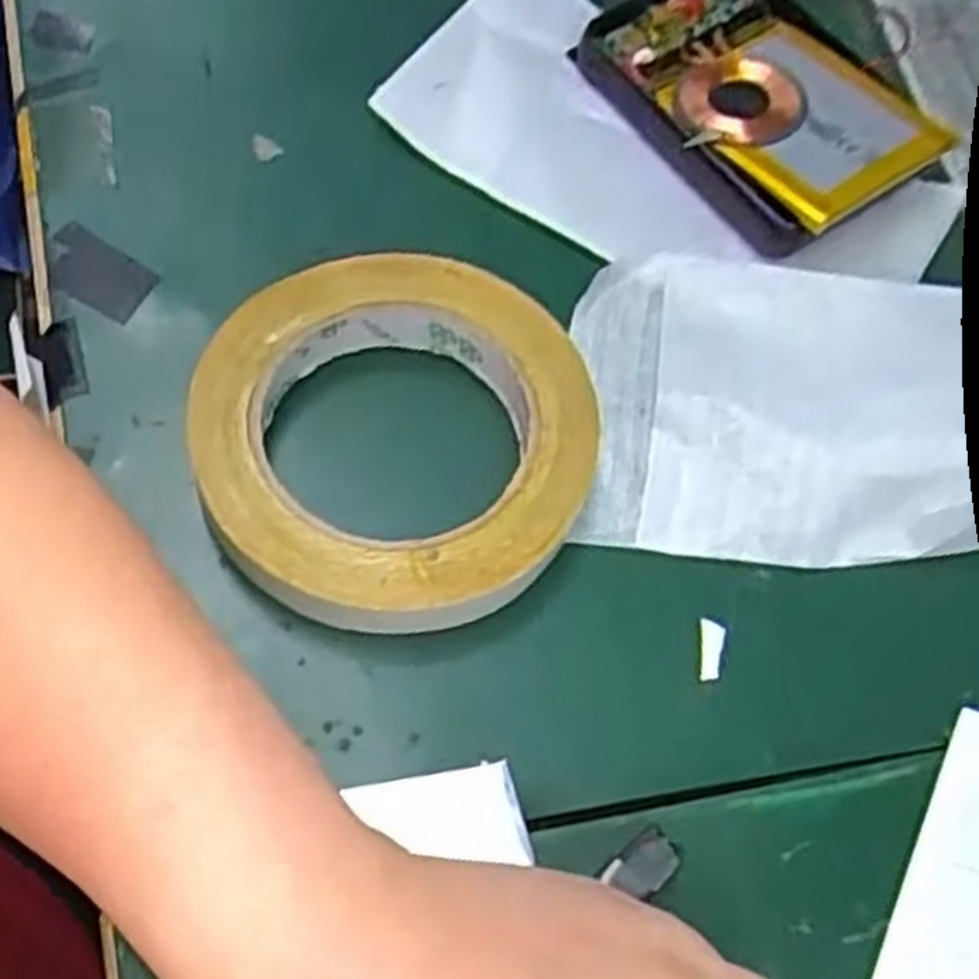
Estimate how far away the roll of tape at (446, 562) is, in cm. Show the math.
Endpoints: (186, 444), (599, 444)
True span ≈ 12.0 cm
Span in pixels = 599 - 186 = 413 px
Focal length ≈ 1120 px
Depth = focal length × true span / span in pixels = 1120 × 12.0 / 413 = 32.5 cm
